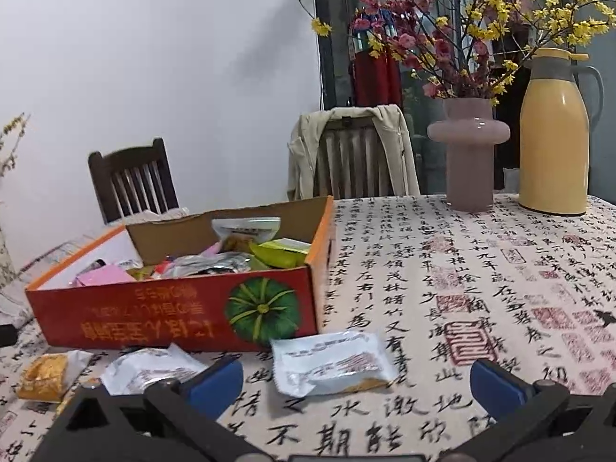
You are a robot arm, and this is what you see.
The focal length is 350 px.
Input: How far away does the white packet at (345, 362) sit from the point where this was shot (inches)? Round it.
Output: 9 inches
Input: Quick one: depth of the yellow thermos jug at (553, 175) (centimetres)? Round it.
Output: 53 centimetres
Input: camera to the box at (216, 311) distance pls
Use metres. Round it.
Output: 0.24 metres
